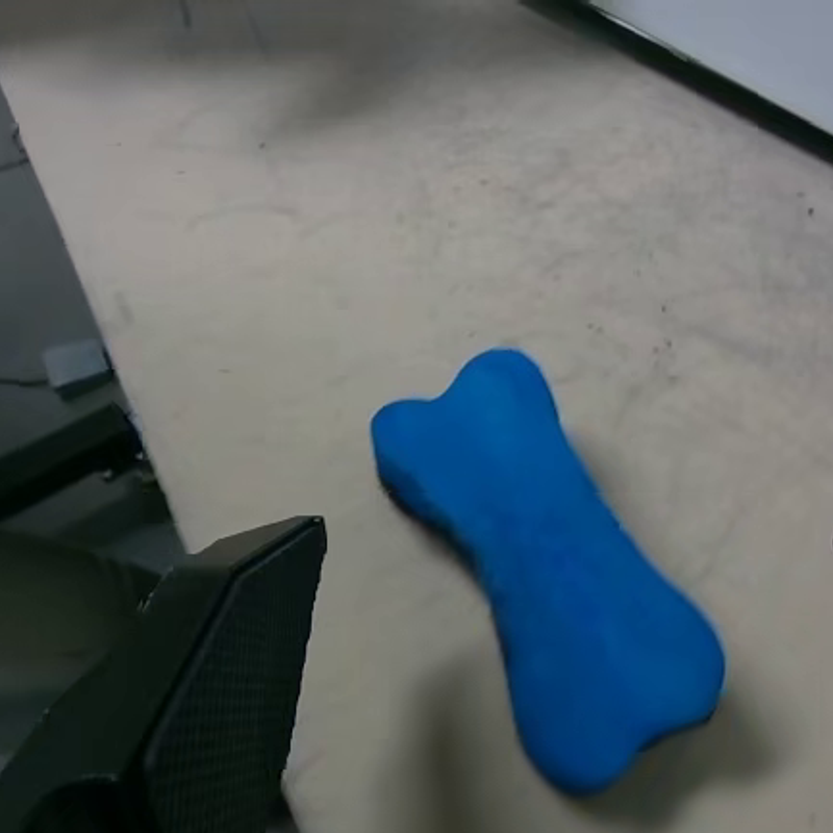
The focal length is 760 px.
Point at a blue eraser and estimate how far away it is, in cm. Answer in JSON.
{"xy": [612, 658], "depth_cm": 11.4}
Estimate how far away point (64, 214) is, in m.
0.191
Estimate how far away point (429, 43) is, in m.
0.231
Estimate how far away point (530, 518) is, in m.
0.126
